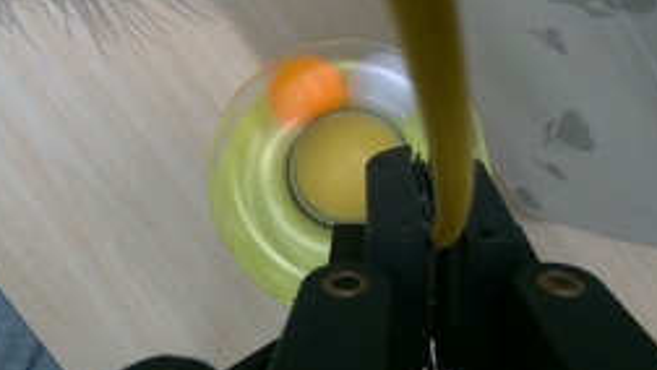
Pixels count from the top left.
Q: Depth of the surface at x=353, y=321 from the viewer (cm)? Roughly is fine. Spell it out.
A: Seven centimetres.
Q: Estimate the camera's range to the surface at x=269, y=170. I need it in cm. Roughly is fine. Spell it out.
A: Seventeen centimetres.
Q: What depth does the camera see the surface at x=447, y=274 at (cm)? Roughly is fine. Spell it out.
A: Nine centimetres.
Q: is the surface at x=447, y=358 further away than 19 centimetres from cam
A: No.
Q: What's the distance to the surface at x=186, y=102 from the camera position (cm)? Roughly is fine. Spell it out.
A: Thirty-two centimetres.
Q: Work out how far the surface at x=509, y=149 is from the camera's viewpoint. I need it in cm. Roughly is fine. Spell it out.
A: Twenty-nine centimetres.
Q: How far into the scene is the surface at x=561, y=319, counting from the camera (cm)? Roughly is fine. Spell it out.
A: Six centimetres.
